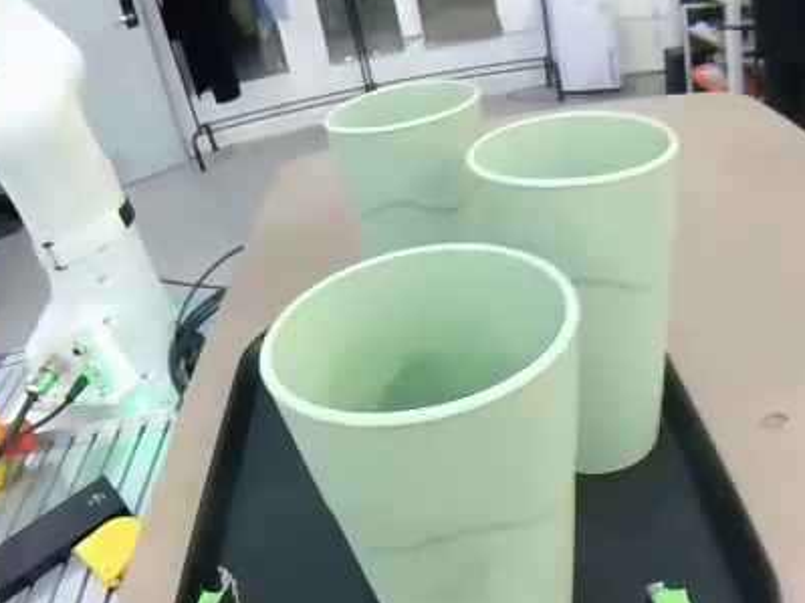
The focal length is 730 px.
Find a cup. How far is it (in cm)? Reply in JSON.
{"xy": [418, 374], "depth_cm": 25.0}
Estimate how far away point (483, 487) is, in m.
0.180
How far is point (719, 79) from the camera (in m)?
2.693
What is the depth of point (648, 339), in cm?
30.6
